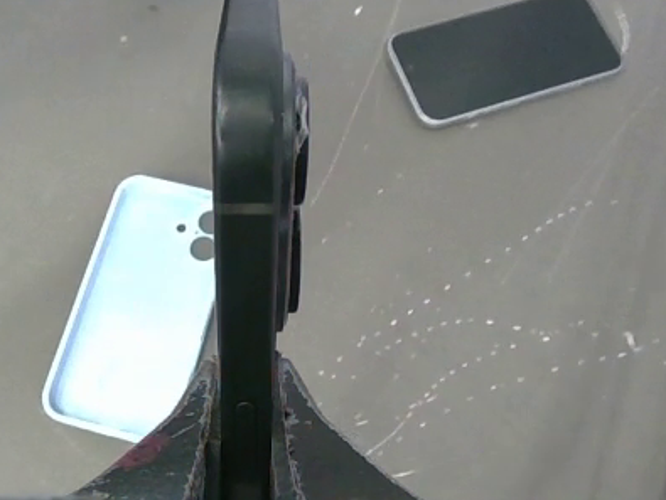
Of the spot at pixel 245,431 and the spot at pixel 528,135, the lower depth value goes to the spot at pixel 245,431.
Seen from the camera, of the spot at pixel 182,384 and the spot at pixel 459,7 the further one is the spot at pixel 459,7.
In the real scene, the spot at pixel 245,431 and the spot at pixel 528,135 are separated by 382 millimeters, point to point.
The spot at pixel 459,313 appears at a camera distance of 392 millimeters.
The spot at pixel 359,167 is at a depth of 420 millimeters.
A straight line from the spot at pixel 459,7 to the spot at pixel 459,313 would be 219 millimeters long.
